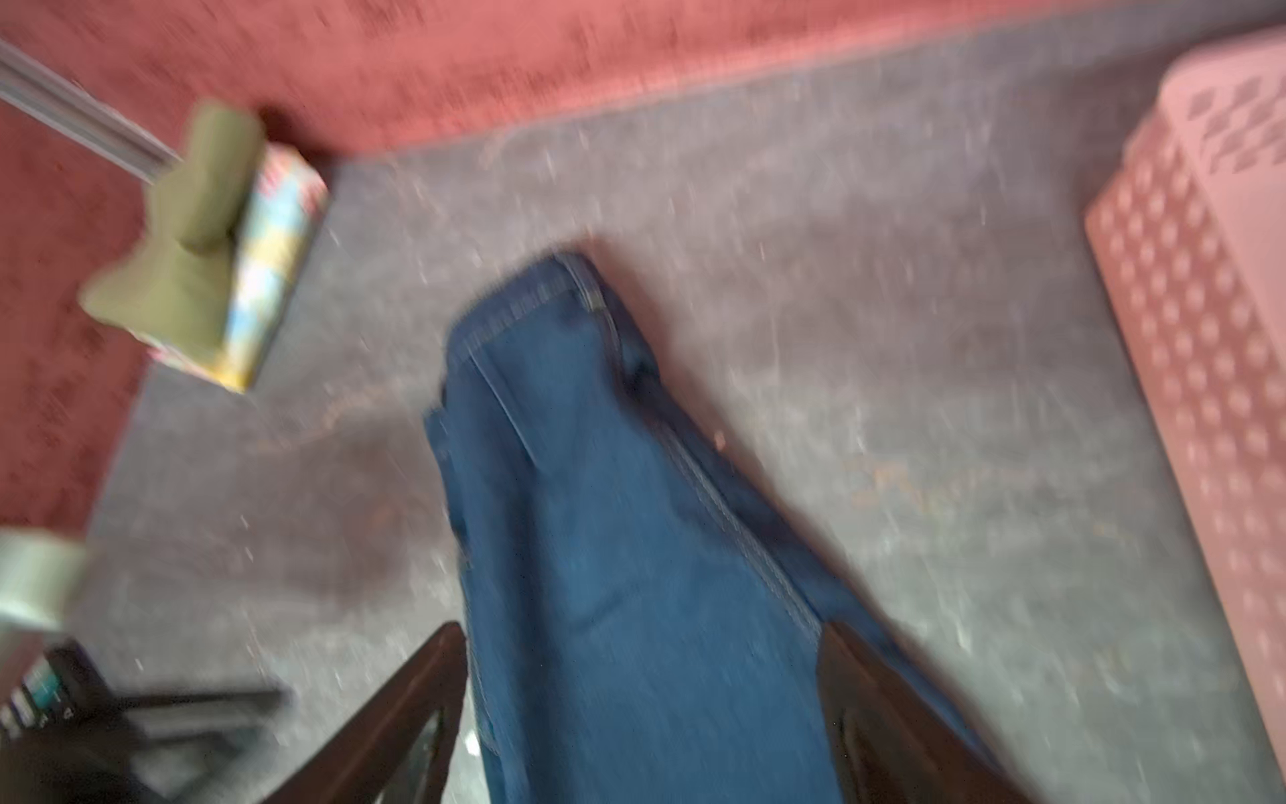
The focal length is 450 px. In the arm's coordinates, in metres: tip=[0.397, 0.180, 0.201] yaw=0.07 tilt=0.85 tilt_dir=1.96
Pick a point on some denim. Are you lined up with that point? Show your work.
Denim: at (650, 598)
Where the gripper would land if lowered straight down: (739, 598)
Gap right in the image ≈ -0.050 m
Gap up in the image ≈ -0.001 m
Image right, in the arm's axes = (cos(yaw), sin(yaw)) = (cos(0.07), sin(0.07)) = (0.998, 0.070)
Image up, in the arm's axes = (-sin(yaw), cos(yaw)) = (-0.070, 0.998)
Move = gap right * image right + gap up * image up = -0.050 * (0.998, 0.070) + (-0.001) * (-0.070, 0.998) = (-0.050, -0.004) m
New position = tip + move = (0.397, 0.180) + (-0.050, -0.004) = (0.347, 0.176) m
Distance to move = sqrt((-0.050)^2 + (-0.004)^2) = 0.050 m
Lined up (within 0.02 m)? 0.050 >= 0.02, so no
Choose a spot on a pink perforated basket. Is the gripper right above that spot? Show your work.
Pink perforated basket: at (1154, 224)
Where the gripper would land if lowered straight down: (739, 598)
Gap right in the image ≈ 0.204 m
Gap up in the image ≈ 0.158 m
Image right, in the arm's axes = (cos(yaw), sin(yaw)) = (cos(0.07), sin(0.07)) = (0.998, 0.070)
Image up, in the arm's axes = (-sin(yaw), cos(yaw)) = (-0.070, 0.998)
Move = gap right * image right + gap up * image up = 0.204 * (0.998, 0.070) + 0.158 * (-0.070, 0.998) = (0.193, 0.172) m
New position = tip + move = (0.397, 0.180) + (0.193, 0.172) = (0.590, 0.352) m
Distance to move = sqrt(0.193^2 + 0.172^2) = 0.259 m
Lined up (within 0.02 m)? 0.259 >= 0.02, so no
